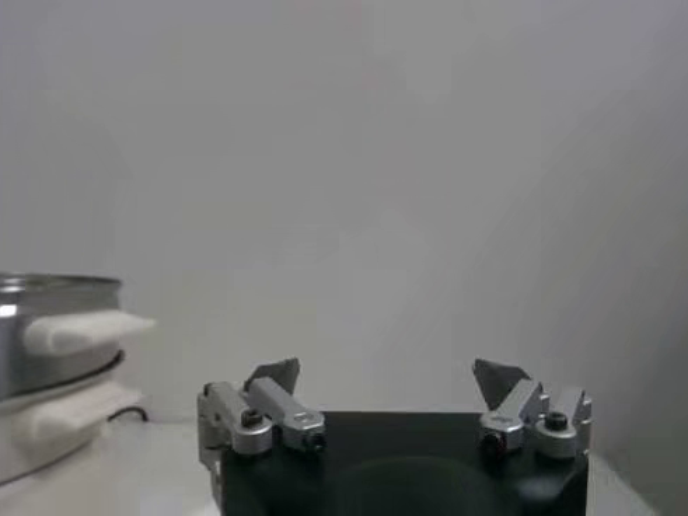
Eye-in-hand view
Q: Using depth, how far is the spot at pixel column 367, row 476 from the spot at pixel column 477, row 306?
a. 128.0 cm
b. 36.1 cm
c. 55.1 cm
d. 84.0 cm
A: c. 55.1 cm
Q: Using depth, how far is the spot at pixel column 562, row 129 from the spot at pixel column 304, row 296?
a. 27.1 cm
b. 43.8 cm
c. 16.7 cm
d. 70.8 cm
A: b. 43.8 cm
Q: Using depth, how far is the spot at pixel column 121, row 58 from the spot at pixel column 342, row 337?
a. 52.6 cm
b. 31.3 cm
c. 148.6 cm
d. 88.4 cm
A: a. 52.6 cm
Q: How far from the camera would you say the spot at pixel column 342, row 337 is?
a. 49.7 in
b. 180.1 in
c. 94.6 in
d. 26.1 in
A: d. 26.1 in
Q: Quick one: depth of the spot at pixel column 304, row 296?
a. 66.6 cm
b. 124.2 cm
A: a. 66.6 cm
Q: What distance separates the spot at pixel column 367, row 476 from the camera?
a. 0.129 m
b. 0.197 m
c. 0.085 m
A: a. 0.129 m
